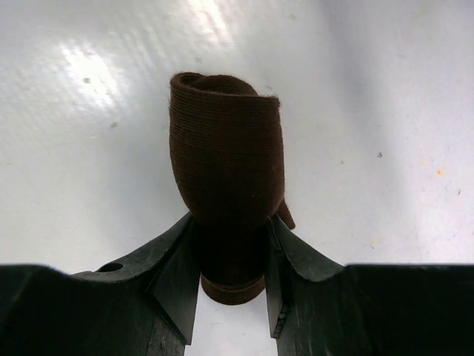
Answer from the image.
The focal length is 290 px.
I want to know how far the dark brown knitted sock near [226, 141] is from the camera. Tell me briefly. -> The z-distance from the camera to the dark brown knitted sock near [226, 141] is 0.102m.
How much length does the dark brown knitted sock near [226, 141] have? Tell me briefly. -> The overall length of the dark brown knitted sock near [226, 141] works out to 0.103m.
Can you tell whether the dark brown knitted sock near [226, 141] is broader than 0.021m? Yes or no? -> Yes
